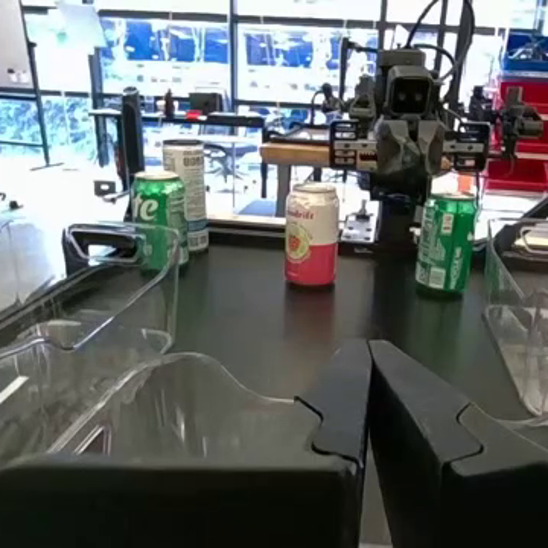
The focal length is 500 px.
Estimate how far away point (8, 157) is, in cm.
372.6
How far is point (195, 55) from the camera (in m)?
3.265
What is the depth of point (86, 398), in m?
0.336
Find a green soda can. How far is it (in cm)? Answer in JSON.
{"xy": [157, 187], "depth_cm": 54.3}
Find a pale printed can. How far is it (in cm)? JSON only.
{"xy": [309, 210], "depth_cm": 49.2}
